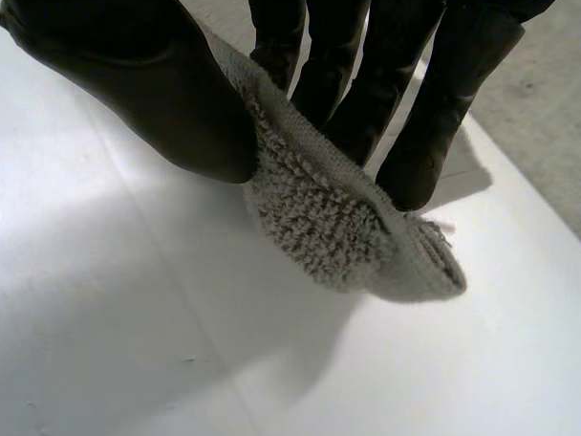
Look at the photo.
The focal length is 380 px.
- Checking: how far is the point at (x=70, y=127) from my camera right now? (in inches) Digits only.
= 6.2
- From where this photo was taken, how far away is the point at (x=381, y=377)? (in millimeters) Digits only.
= 179
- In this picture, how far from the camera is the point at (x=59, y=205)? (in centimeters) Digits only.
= 13.6
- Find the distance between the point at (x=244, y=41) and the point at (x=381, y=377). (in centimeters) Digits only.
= 21.3
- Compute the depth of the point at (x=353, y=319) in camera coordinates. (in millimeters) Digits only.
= 188
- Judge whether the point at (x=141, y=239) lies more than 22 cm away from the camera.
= No.
